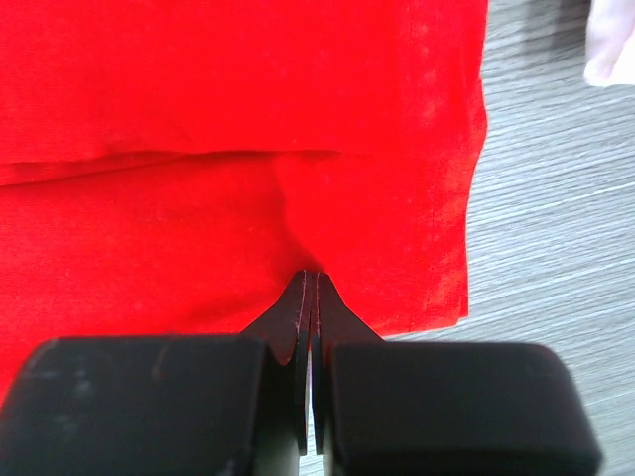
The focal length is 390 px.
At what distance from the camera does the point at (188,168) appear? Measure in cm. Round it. roughly 13 cm
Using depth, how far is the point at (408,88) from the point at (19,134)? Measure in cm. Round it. roughly 12 cm
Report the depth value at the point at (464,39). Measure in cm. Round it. roughly 12 cm
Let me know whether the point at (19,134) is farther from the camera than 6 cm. yes
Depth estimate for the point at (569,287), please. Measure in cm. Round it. roughly 18 cm
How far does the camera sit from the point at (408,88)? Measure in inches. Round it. roughly 5 in
